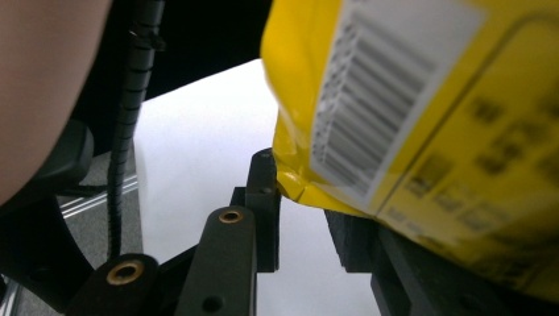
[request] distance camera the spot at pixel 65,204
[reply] It's about 113.5 cm away.
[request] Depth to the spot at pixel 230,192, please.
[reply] Roughly 25.7 cm from the viewpoint.
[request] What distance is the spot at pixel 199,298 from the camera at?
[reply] I'd estimate 5.3 cm.
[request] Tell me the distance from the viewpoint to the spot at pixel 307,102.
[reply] The camera is 7.2 cm from the spot at pixel 307,102.
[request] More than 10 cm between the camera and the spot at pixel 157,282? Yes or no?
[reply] No.
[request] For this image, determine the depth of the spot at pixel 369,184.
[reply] Looks like 7.2 cm.
